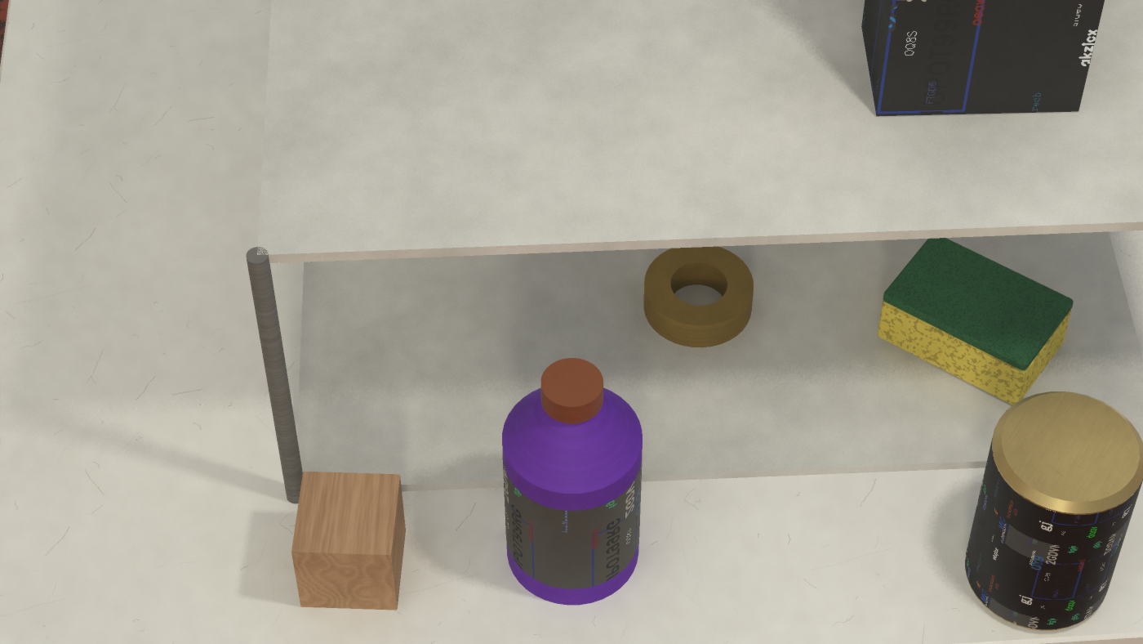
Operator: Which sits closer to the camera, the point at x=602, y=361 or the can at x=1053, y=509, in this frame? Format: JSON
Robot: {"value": "can at x=1053, y=509"}
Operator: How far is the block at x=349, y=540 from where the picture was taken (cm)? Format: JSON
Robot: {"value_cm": 113}
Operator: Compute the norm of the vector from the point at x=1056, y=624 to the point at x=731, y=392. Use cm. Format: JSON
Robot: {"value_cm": 22}
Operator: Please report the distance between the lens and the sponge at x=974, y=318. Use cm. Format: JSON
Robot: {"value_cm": 123}
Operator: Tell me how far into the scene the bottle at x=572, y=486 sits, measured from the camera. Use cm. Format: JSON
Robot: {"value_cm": 109}
